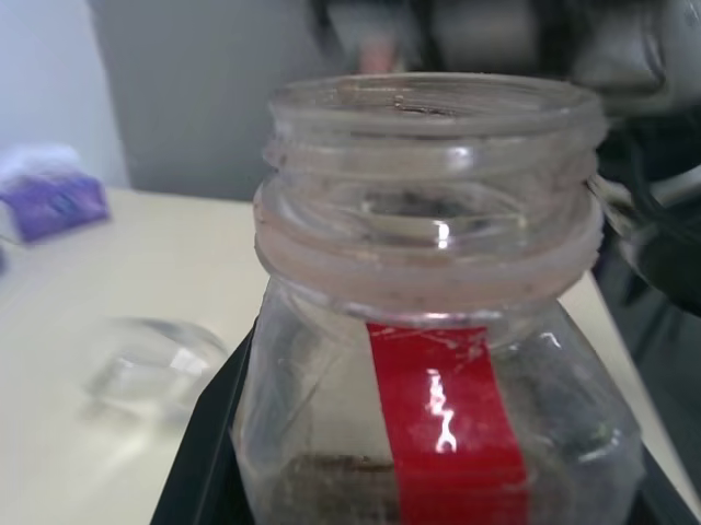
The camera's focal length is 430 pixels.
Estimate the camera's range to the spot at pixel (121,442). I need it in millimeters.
The depth is 264 mm.
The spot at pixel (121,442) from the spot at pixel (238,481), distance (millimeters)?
Estimated: 253 mm.
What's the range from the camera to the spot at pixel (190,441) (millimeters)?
64 mm.
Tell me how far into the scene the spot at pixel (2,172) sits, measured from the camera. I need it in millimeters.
It's roughly 533 mm from the lens.
